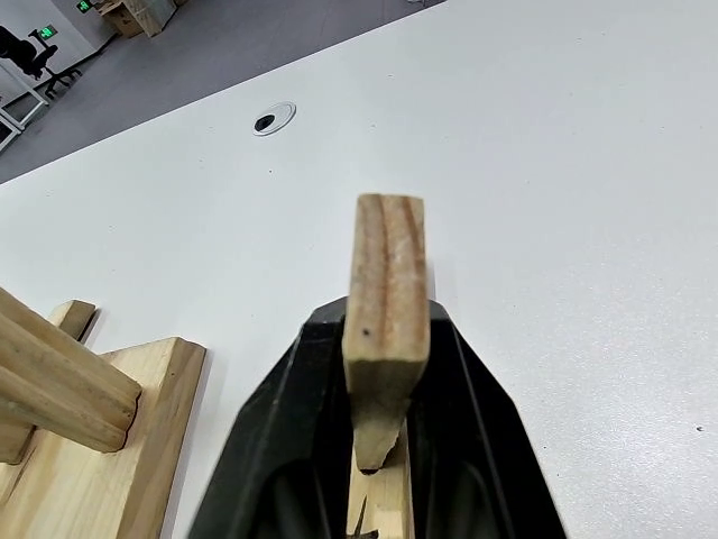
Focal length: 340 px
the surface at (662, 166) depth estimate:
180 millimeters
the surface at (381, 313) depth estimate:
60 millimeters
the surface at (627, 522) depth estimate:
120 millimeters
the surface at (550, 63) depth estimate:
246 millimeters
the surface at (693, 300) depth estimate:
146 millimeters
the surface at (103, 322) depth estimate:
278 millimeters
